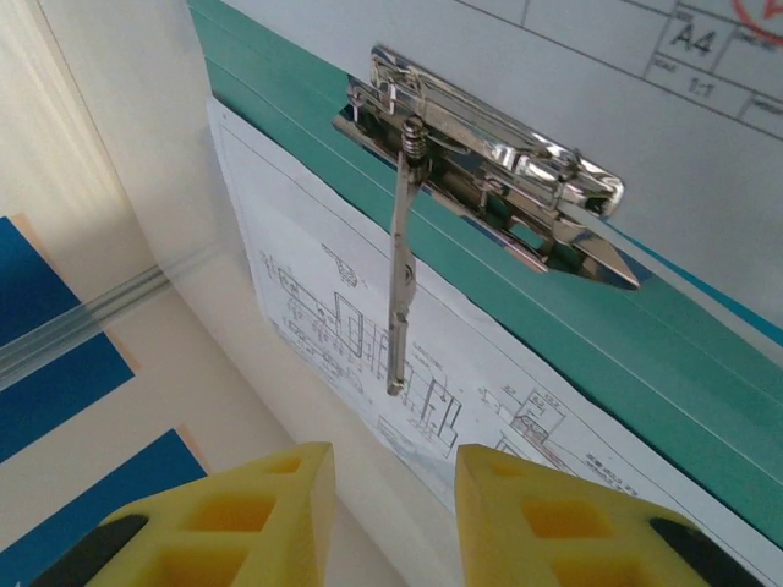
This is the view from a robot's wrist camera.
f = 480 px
If a line-scan sensor read this frame column by column starting from the right edge, which would it capture first, the teal folder located at (636, 355) or the metal clip located at (489, 152)? -> the teal folder
If the teal folder located at (636, 355) and the metal clip located at (489, 152) were packed into a tray keeping their left-to-right order from the photo, which end would the metal clip located at (489, 152) go in, left or right? -> left
